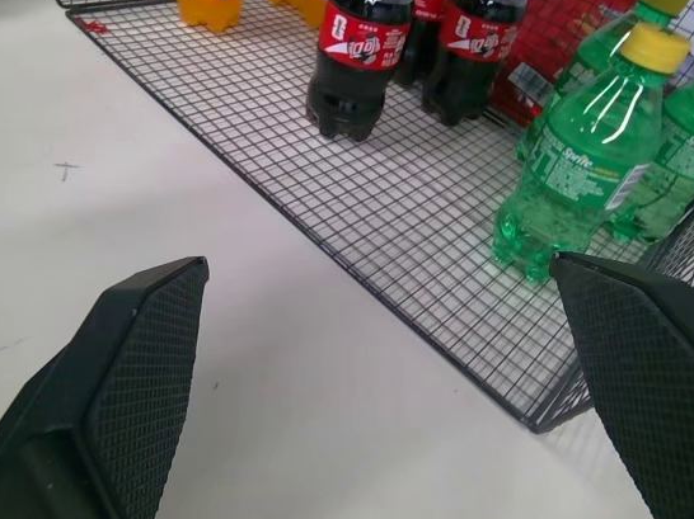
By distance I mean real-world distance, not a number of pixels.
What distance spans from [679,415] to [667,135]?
341 millimetres

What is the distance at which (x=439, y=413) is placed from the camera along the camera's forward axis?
0.25 m

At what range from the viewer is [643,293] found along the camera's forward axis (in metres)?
0.07

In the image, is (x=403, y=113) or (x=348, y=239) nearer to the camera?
(x=348, y=239)

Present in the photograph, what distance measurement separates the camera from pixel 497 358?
28.6 cm

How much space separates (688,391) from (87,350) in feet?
0.26

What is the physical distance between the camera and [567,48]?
1.567 feet

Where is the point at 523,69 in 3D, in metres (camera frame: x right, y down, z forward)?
(0.171, -0.185, 0.484)

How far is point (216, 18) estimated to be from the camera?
0.45 m

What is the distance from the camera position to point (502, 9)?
37.1cm

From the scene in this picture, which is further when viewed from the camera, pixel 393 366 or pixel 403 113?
pixel 403 113

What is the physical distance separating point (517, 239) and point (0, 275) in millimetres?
290

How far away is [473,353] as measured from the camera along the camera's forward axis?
0.934ft

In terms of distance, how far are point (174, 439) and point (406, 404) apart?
185mm

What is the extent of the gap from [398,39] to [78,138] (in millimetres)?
224

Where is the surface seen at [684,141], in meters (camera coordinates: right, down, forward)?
(0.225, -0.079, 0.334)

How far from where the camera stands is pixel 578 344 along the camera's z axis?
9.3 cm

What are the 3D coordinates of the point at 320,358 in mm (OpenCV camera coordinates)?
(-13, 50, 257)

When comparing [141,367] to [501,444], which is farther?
[501,444]

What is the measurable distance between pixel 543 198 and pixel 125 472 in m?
0.28

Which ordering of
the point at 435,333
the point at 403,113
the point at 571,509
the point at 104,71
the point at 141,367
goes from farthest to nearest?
the point at 403,113, the point at 104,71, the point at 435,333, the point at 571,509, the point at 141,367

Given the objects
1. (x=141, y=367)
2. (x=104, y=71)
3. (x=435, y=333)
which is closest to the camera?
(x=141, y=367)

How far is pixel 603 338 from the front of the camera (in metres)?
0.08
